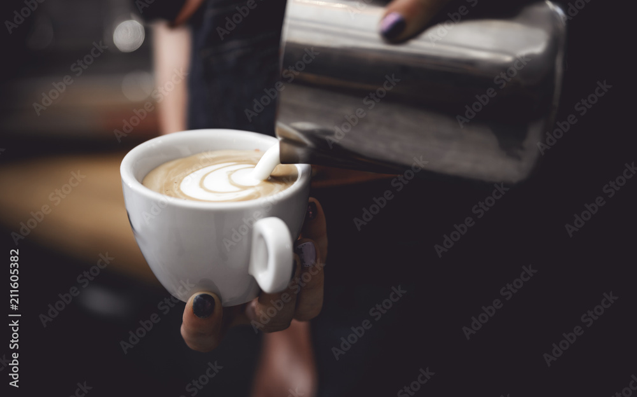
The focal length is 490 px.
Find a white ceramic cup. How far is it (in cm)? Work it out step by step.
Position in the image: (213, 226)
Edges: (121, 167), (292, 270)
Apparent size = √((292 - 121)² + (270 - 167)²) = 200 px
True size ≈ 10.1 cm
Distance from the camera = focal length × true size / apparent size = 490 × 10.1 / 200 = 24.7 cm
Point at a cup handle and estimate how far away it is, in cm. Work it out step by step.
Position in the image: (271, 254)
Edges: (270, 217), (272, 292)
Apparent size = √((272 - 270)² + (292 - 217)²) = 75 px
True size ≈ 3.6 cm
Distance from the camera = focal length × true size / apparent size = 490 × 3.6 / 75 = 23.5 cm
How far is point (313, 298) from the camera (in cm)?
33.9
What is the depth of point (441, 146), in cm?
22.4
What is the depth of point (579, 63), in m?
0.337
